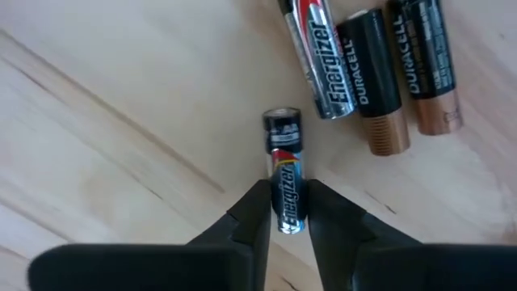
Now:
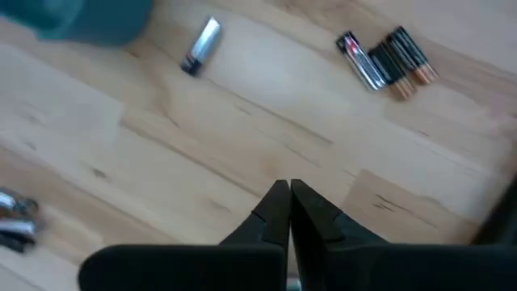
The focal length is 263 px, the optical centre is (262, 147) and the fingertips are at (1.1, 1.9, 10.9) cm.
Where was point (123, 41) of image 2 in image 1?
out of view
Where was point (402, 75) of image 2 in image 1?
[395, 105]
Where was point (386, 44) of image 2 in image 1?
[385, 18]
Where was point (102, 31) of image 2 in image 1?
out of view
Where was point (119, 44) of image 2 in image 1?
out of view
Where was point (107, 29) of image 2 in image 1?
out of view
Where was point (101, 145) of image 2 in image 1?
out of view
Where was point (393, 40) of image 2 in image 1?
[402, 13]
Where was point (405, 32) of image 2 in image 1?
[436, 2]
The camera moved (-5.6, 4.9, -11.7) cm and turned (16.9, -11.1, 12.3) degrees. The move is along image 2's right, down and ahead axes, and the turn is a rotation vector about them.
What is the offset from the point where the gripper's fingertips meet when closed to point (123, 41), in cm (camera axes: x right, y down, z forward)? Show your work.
Match in image 1: out of view, so can't triangulate
Depth ≈ 22.1 cm
Right of the camera = (x - centre x) * depth / focal length = (123 - 262) * 22.1 / 263 = -11.7 cm
Down from the camera = (y - centre y) * depth / focal length = (41 - 147) * 22.1 / 263 = -8.9 cm
From the fingertips = (right, down, depth) - fingertips = (-11.7, -8.9, 22.1) - (1.1, 1.9, 10.9) = (-12.8, -10.8, 11.2) cm
Between the fingers? no
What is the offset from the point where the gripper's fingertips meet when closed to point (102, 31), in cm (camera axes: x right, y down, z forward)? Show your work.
Match in image 1: out of view, so can't triangulate
Depth ≈ 18.9 cm
Right of the camera = (x - centre x) * depth / focal length = (102 - 262) * 18.9 / 263 = -11.5 cm
Down from the camera = (y - centre y) * depth / focal length = (31 - 147) * 18.9 / 263 = -8.3 cm
From the fingertips = (right, down, depth) - fingertips = (-11.5, -8.3, 18.9) - (1.1, 1.9, 10.9) = (-12.6, -10.2, 8.0) cm
Between the fingers? no
